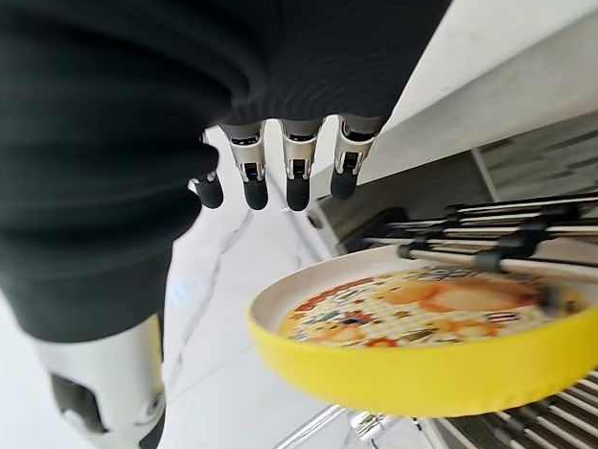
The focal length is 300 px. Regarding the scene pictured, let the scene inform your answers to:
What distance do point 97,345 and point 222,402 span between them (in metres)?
0.561

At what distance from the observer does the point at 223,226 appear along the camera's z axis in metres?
0.499

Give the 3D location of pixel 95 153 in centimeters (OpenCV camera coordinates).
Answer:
(-3.1, -1.1, 4.5)

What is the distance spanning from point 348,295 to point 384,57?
203 mm

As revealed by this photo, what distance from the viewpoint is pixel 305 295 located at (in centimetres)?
26.7

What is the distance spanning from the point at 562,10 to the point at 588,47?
0.059ft

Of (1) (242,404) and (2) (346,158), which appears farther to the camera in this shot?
(1) (242,404)

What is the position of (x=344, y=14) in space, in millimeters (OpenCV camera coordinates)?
(8, -39, 58)

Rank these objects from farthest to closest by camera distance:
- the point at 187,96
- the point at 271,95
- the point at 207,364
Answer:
the point at 207,364 > the point at 271,95 > the point at 187,96

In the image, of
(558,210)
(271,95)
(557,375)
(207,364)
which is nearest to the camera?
(271,95)

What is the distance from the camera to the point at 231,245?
1.653ft

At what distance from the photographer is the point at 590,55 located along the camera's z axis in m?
0.125

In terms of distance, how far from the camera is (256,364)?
530 mm

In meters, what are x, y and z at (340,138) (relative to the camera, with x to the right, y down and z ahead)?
(0.020, -0.041, 0.148)

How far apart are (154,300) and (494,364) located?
126 mm

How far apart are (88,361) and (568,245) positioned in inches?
11.19

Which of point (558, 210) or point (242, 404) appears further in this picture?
point (242, 404)

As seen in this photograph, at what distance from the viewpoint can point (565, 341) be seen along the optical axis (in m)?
0.116

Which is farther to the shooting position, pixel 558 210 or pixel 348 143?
pixel 558 210

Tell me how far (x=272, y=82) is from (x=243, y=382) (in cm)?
56.2

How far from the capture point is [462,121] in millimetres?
187

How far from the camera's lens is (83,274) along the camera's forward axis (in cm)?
5.0

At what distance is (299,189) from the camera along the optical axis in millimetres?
191
